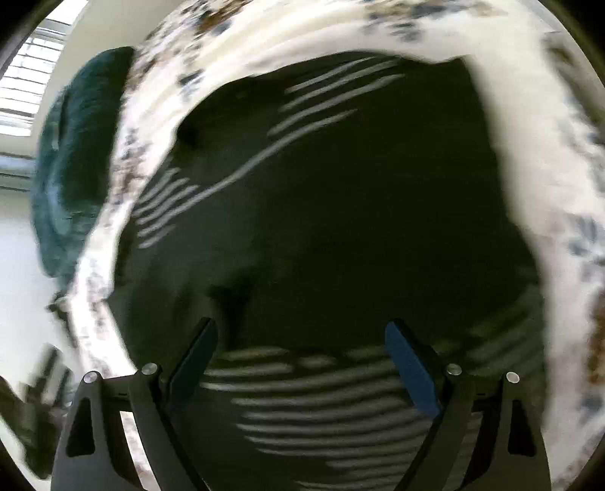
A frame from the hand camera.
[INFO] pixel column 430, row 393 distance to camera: 0.062 m
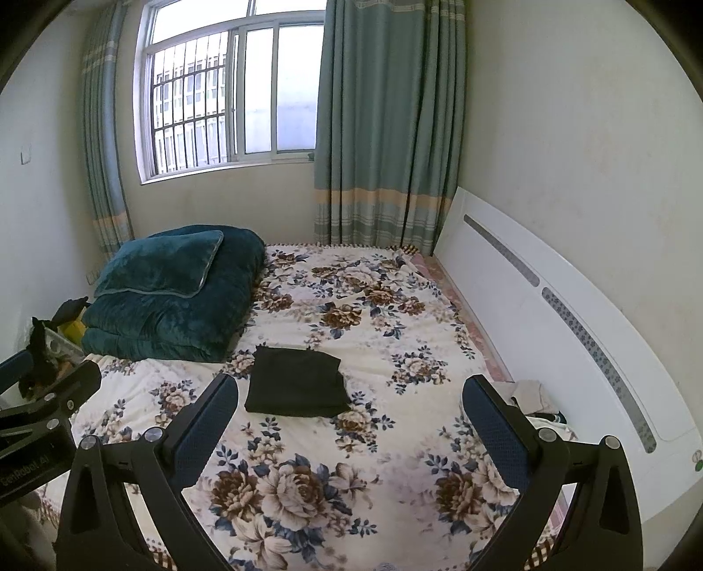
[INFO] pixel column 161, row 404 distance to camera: 0.709 m
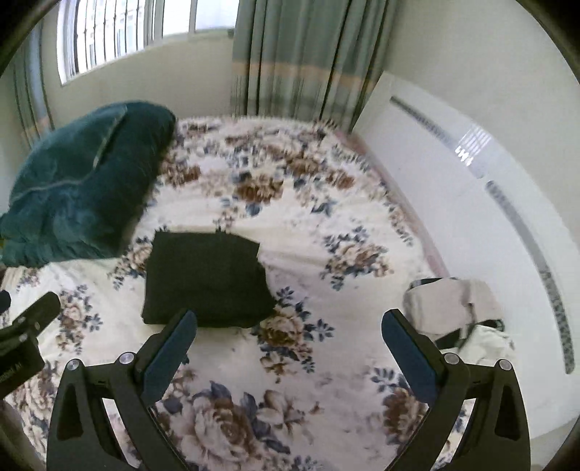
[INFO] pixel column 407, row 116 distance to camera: 0.866 m
